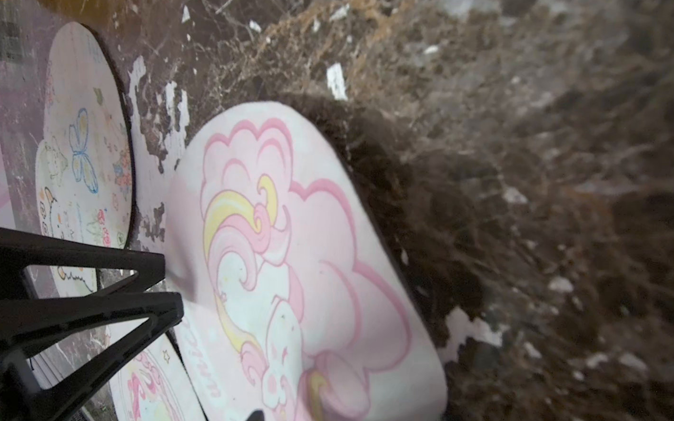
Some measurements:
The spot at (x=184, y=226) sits 17.3 cm from the camera.
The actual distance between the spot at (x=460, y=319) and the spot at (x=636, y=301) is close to 3.8 cm.
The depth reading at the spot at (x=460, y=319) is 8.8 cm.
